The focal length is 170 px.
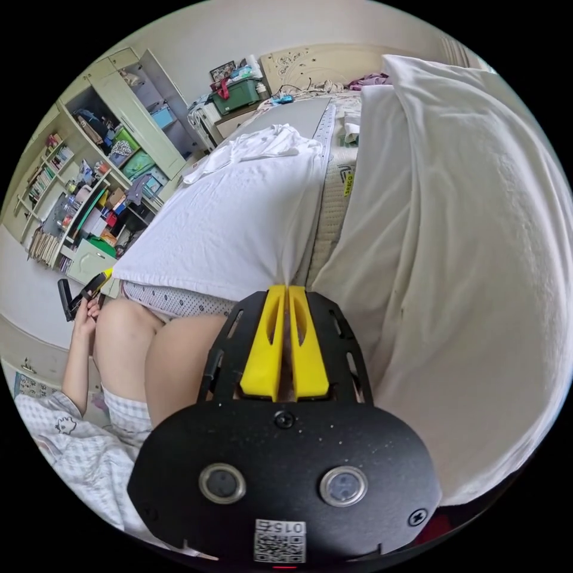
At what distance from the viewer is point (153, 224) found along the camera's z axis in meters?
0.430

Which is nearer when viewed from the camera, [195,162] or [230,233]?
[230,233]

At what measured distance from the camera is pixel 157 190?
1.607 meters

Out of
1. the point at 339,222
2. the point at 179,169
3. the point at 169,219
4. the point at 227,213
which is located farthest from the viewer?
the point at 179,169

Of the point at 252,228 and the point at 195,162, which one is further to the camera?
the point at 195,162

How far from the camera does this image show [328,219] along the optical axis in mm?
250

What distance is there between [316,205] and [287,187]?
0.079 meters

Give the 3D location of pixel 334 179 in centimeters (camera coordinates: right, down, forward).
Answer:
(9.1, -21.9, 28.1)

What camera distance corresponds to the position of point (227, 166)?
431 mm

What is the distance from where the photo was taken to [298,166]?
315mm

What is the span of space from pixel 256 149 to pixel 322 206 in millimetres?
392

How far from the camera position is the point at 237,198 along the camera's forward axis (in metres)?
0.320

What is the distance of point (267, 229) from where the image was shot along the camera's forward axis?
0.862 feet

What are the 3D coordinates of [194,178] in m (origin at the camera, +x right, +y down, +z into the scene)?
(-0.348, -0.422, 0.492)

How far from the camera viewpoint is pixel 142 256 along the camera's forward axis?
35.8 centimetres

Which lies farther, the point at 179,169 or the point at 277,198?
the point at 179,169

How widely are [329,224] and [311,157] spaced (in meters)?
0.224

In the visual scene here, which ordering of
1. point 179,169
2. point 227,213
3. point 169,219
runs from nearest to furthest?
point 227,213 < point 169,219 < point 179,169

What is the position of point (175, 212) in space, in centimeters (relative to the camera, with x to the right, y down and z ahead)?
(-33.1, -23.0, 40.0)

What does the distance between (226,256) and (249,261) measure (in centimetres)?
4.7

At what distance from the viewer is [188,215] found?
0.359 m

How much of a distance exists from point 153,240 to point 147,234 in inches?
3.86

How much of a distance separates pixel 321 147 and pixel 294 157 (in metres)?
0.089
